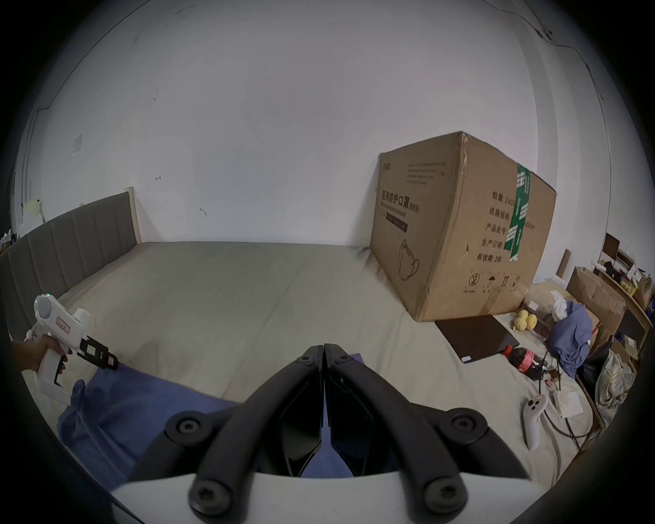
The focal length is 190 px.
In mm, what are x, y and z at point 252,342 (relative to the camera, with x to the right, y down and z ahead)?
(-165, 176, 385)

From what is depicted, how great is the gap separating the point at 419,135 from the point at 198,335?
1209 millimetres

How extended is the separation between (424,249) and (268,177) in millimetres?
771

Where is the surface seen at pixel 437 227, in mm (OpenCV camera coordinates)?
(268, -87, 419)

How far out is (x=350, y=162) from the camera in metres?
0.853

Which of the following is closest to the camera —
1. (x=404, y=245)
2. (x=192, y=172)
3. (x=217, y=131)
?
(x=404, y=245)

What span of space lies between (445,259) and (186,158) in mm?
1241

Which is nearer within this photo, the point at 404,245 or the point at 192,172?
the point at 404,245

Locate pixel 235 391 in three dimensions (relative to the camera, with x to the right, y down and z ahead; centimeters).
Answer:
(-16.4, 22.9, 27.0)

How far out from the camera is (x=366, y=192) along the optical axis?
3.011 ft

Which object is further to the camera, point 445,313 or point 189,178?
point 189,178

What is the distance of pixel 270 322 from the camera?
0.451 m

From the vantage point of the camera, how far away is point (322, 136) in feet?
2.604

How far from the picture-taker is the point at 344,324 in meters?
0.467

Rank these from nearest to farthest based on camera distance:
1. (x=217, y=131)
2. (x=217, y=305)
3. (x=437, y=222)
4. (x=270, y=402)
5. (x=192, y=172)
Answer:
(x=270, y=402)
(x=437, y=222)
(x=217, y=305)
(x=217, y=131)
(x=192, y=172)

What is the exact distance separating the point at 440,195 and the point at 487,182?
0.129 m

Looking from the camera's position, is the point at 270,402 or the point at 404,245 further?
the point at 404,245

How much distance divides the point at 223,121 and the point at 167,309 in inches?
35.20

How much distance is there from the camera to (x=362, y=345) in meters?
0.407

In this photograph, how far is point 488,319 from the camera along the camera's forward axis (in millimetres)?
487

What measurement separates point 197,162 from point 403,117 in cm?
109.2

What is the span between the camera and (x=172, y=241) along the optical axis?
0.948 metres

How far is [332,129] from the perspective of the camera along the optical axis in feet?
2.557
